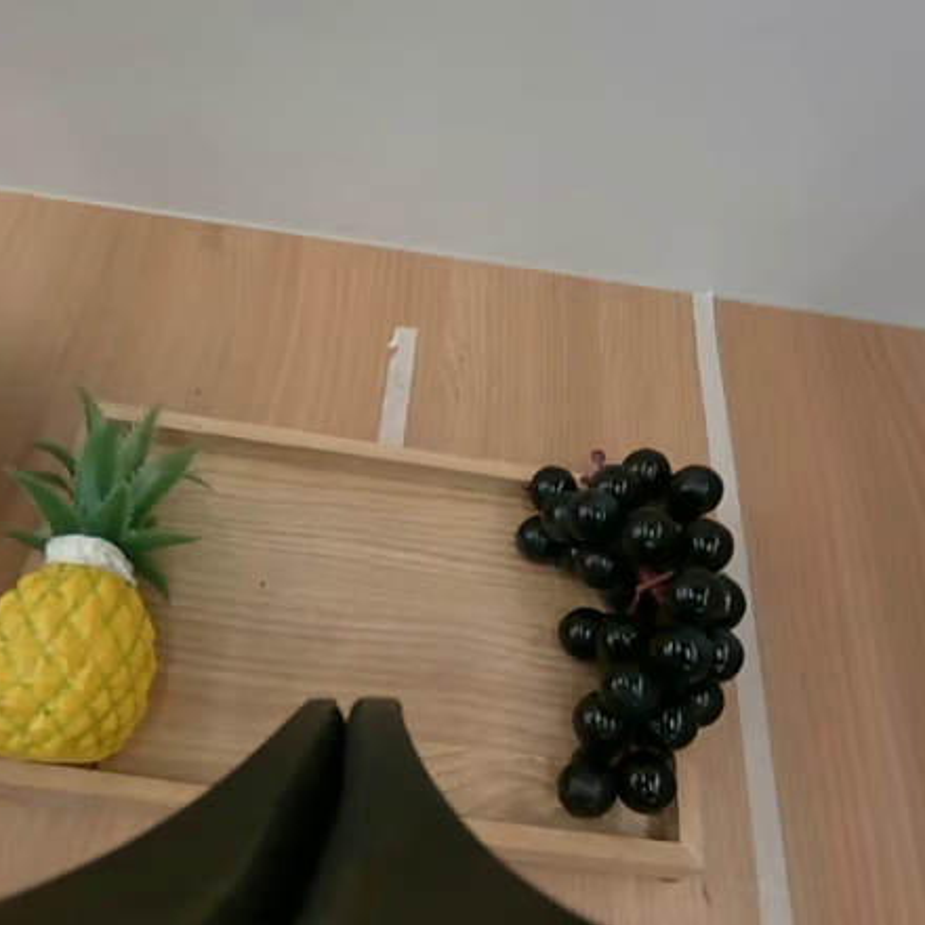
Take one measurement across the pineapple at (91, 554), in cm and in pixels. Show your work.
Real size ≈ 11.6 cm
Edge pixels: (38, 759), (124, 429)
Size in pixels = √((124 − 38)² + (759 − 429)²) = 341 px
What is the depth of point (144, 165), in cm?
42.4
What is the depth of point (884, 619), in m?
0.370
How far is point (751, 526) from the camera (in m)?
0.387
